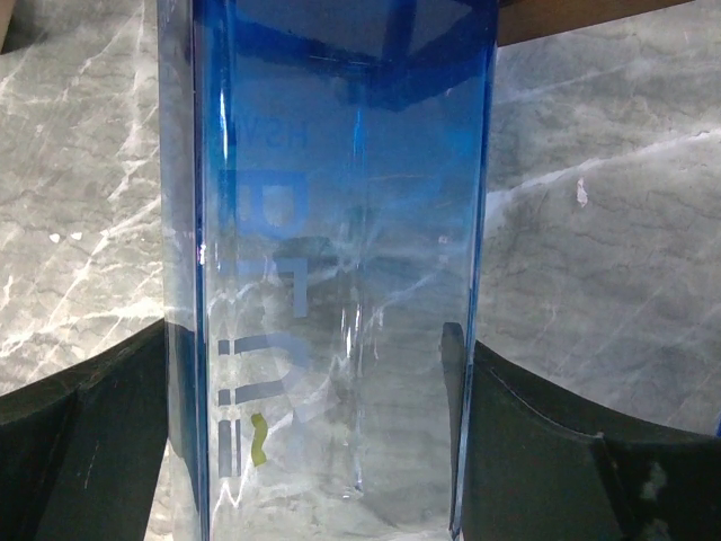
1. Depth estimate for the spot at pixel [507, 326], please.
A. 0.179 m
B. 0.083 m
A
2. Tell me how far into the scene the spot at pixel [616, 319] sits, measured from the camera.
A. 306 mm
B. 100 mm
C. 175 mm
C
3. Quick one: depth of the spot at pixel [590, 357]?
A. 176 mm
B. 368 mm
A
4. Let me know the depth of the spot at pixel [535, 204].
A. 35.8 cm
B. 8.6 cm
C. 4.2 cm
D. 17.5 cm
D
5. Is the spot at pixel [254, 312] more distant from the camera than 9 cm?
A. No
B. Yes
B
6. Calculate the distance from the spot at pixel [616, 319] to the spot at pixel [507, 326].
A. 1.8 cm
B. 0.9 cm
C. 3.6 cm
C
